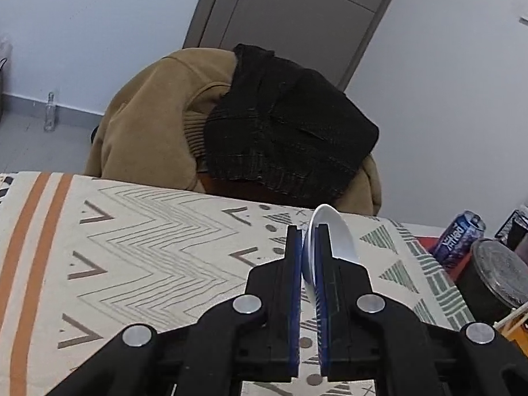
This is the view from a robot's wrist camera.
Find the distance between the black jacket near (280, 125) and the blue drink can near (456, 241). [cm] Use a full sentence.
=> Taking depth into account, the black jacket near (280, 125) and the blue drink can near (456, 241) are 37.4 cm apart.
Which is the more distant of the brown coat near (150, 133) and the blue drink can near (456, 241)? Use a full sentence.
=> Of the brown coat near (150, 133) and the blue drink can near (456, 241), the camera is farther from the blue drink can.
